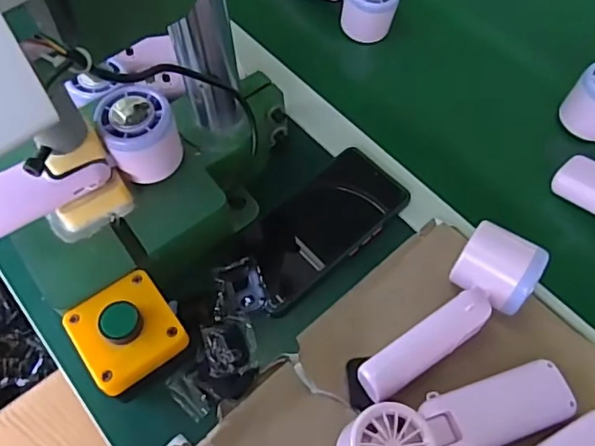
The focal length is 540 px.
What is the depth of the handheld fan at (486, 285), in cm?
39.8
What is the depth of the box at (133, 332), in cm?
40.1
